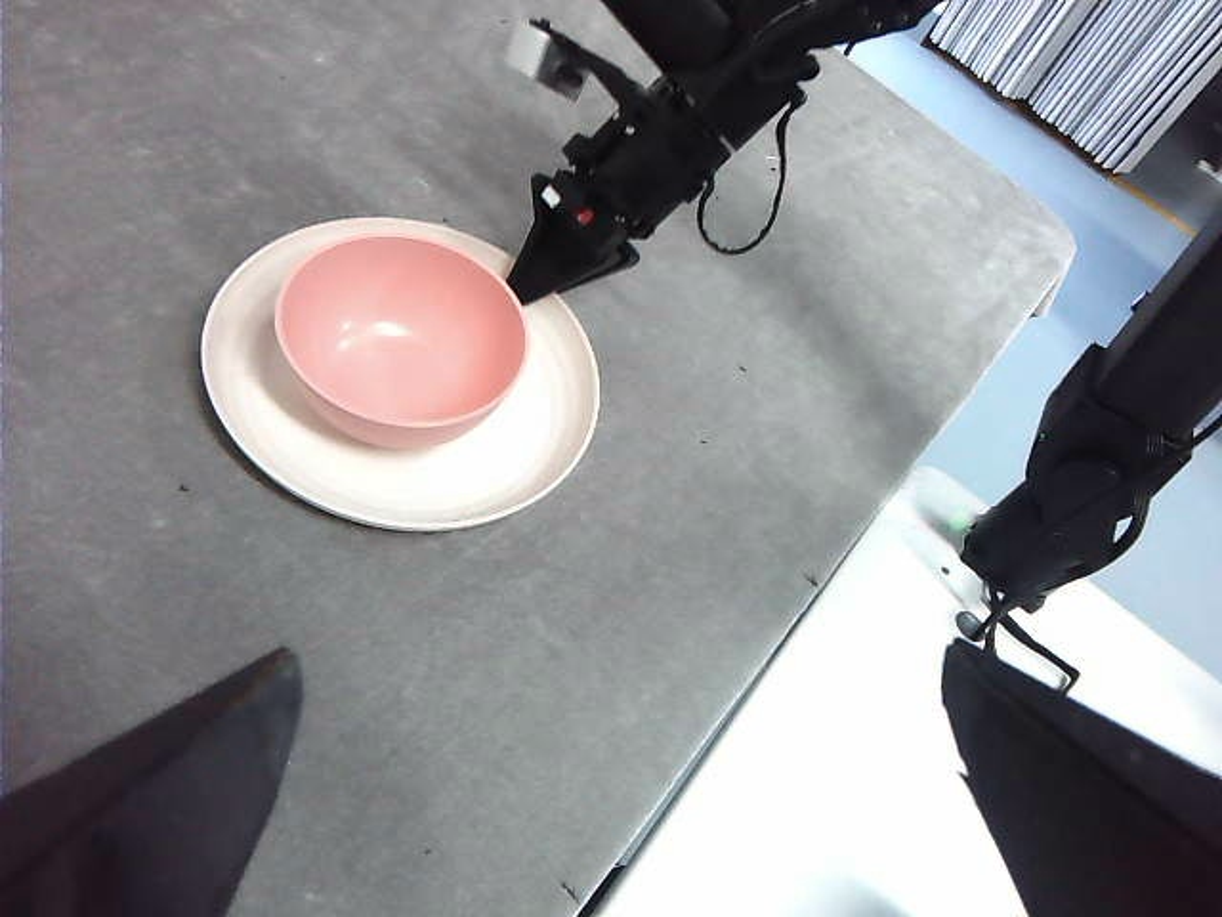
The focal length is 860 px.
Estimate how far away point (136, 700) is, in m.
0.34
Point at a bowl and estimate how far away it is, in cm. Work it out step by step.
Pixel: (403, 342)
Edges: (349, 239), (459, 433)
Span in pixels = √((459 - 349)² + (433 - 239)²) = 223 px
Actual span ≈ 11.7 cm
Depth = focal length · actual span / span in pixels = 860 · 11.7 / 223 = 45.1 cm
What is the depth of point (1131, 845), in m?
0.08
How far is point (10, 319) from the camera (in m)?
0.42
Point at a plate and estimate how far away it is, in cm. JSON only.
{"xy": [480, 469], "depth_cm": 45.5}
